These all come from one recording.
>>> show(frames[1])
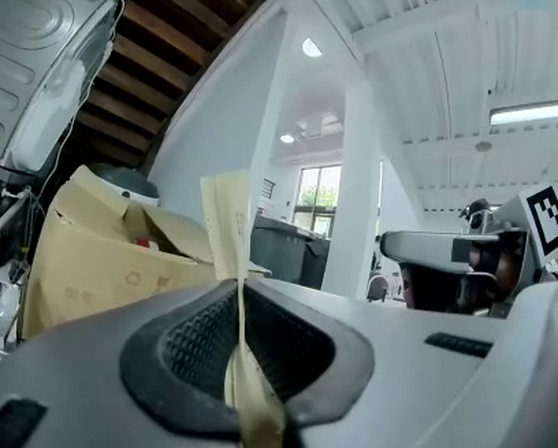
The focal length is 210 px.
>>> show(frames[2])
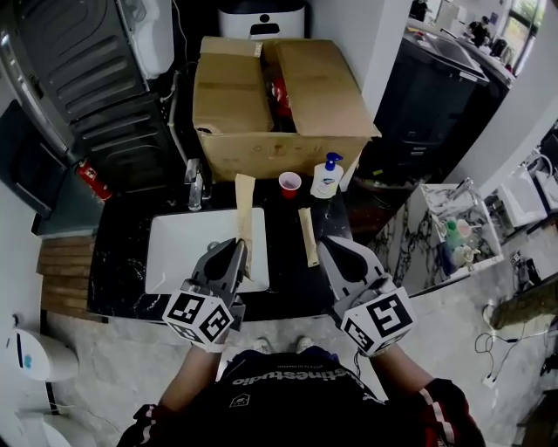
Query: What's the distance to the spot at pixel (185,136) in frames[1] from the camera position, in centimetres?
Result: 149.6 cm
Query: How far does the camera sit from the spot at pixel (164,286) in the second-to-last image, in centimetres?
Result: 39.3 cm
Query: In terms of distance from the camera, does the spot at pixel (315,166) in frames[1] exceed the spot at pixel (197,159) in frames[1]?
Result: Yes
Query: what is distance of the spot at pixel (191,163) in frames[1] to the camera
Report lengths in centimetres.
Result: 124.4 cm
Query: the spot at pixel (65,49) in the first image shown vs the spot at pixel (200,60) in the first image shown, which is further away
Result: The spot at pixel (200,60) in the first image shown
